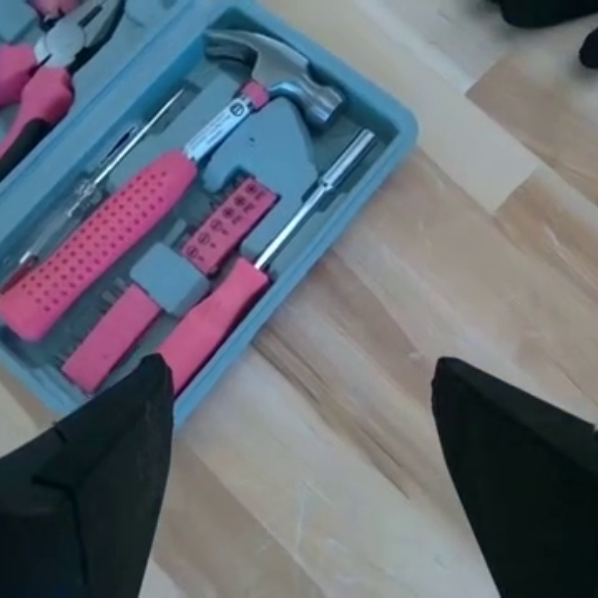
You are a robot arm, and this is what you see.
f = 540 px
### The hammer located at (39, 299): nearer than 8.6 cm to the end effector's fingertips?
No.

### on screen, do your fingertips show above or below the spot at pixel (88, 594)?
Above.

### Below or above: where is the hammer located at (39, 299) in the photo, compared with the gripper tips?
Above.

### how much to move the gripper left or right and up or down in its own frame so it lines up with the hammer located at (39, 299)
Left by 10.8 cm, then down by 2.5 cm.

